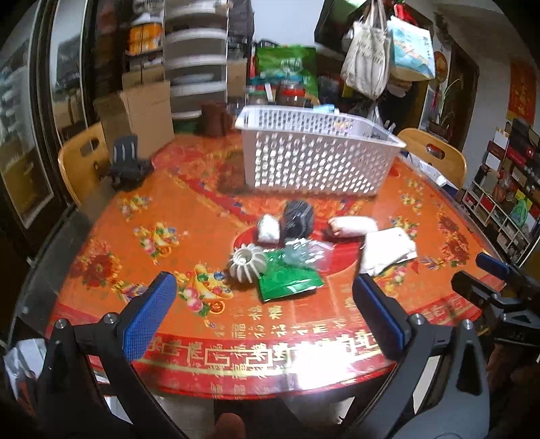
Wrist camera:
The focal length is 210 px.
[request] Camera-frame coordinates of the pinkish roll (x right, y down, z forward), in cm?
[reply] (12.3, 1.7, 26.9)
[request] Hey, could you tell me where the white ribbed ball sits relative to the gripper camera? Give me x, y, z in cm, with the axes defined as x right, y down, z forward.
[reply] (-1.6, 5.1, 21.0)
[request] Taking the camera as the origin, where is the green foil packet? Express it as x, y, z in cm along x right, y down, z forward.
[reply] (2.5, 7.1, 21.6)
[request] Estimate the offset from the camera to the small white pack in cm, expressed along x right, y down, z forward.
[reply] (0.7, 1.7, 26.6)
